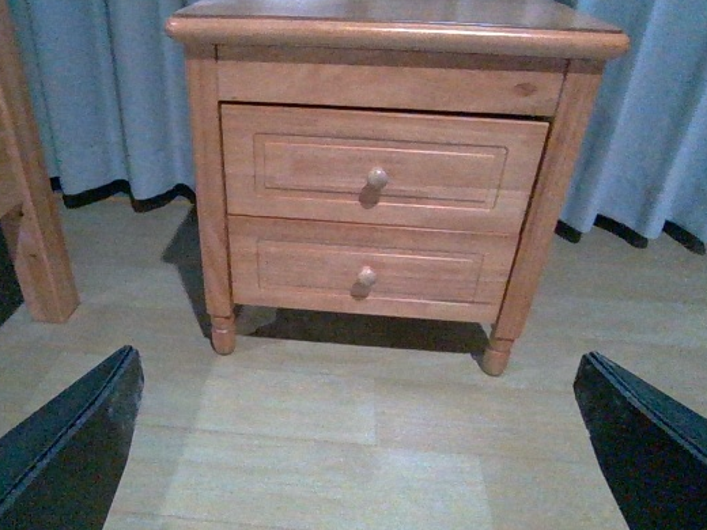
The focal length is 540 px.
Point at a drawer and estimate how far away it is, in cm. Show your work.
Pixel: (454, 173)
Edges: (225, 157), (533, 178)
Size in pixels = √((533 - 225)² + (178 - 157)²) = 309 px
True size ≈ 35.4 cm
Depth = focal length · true size / size in pixels = 540 · 35.4 / 309 = 61.9 cm
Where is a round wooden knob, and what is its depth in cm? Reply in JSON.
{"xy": [377, 180], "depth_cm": 63.1}
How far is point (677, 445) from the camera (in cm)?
7.6
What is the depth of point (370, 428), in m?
0.715
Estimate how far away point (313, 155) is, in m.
0.625
